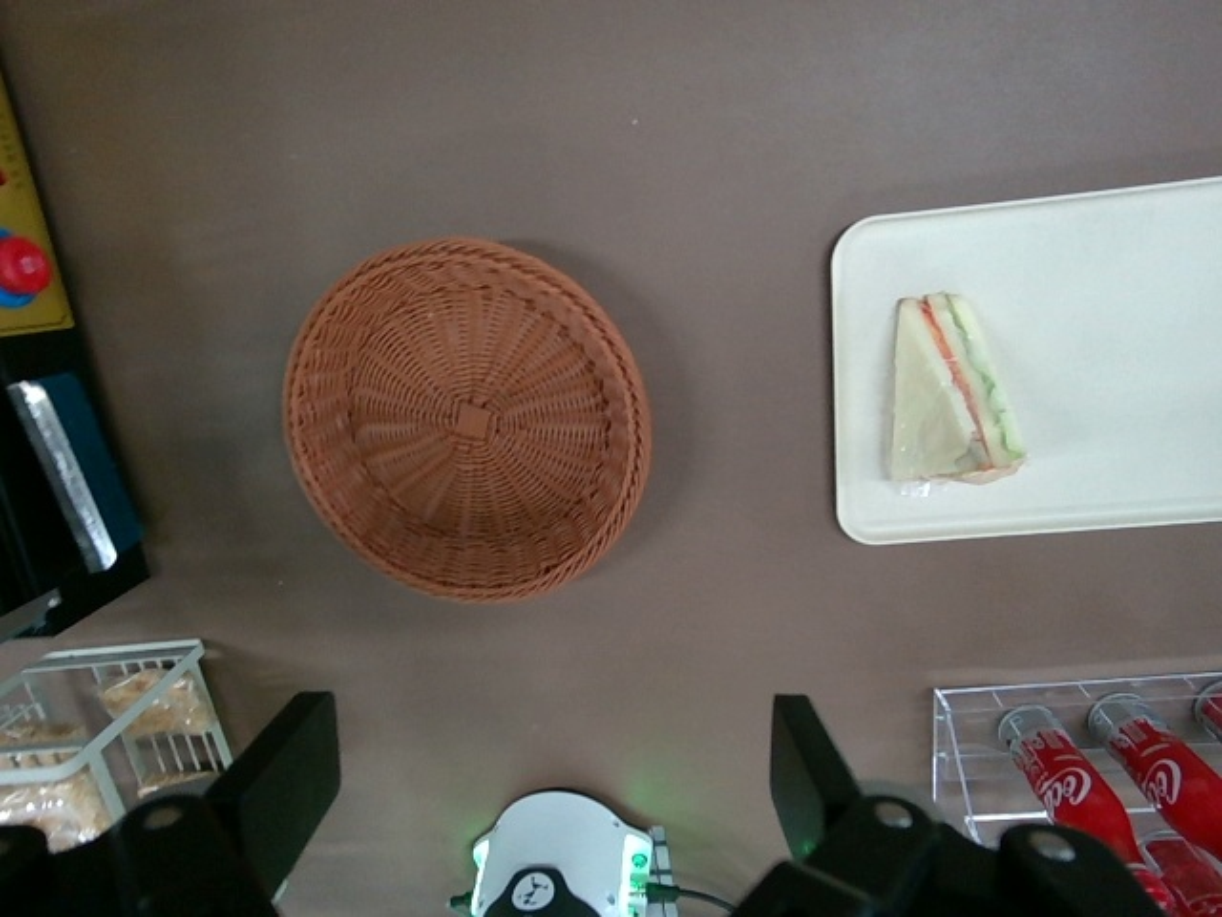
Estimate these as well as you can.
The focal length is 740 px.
1. Would you advise leaving a smaller empty area for the sandwich than for the reddish-brown wicker basket at (468, 411) on a desk?
Yes.
2. If a short strip of tape had to go all the way around its width, which is it more likely to reach around, the reddish-brown wicker basket at (468, 411) or the sandwich?
The sandwich.
